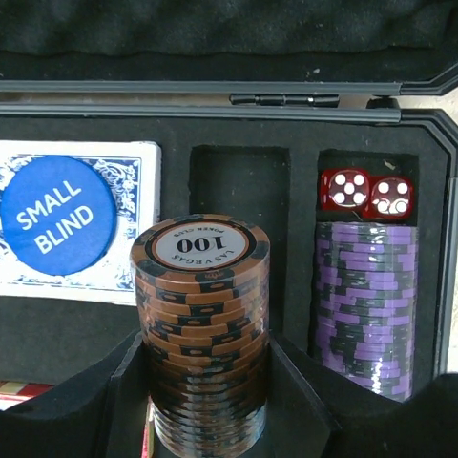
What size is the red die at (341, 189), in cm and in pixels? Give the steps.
Real size: about 2.0 cm
Endpoints: (319, 189), (368, 189)
Size in pixels = 368 - 319 = 49 px
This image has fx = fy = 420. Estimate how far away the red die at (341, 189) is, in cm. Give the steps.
Depth = focal length * real size / size in pixels = 420 * 2.0 / 49 = 17.1 cm
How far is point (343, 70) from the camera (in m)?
0.161
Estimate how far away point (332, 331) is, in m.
0.161
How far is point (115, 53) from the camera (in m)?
0.171
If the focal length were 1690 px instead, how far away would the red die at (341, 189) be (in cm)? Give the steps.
Depth = focal length * real size / size in pixels = 1690 * 2.0 / 49 = 69.0 cm
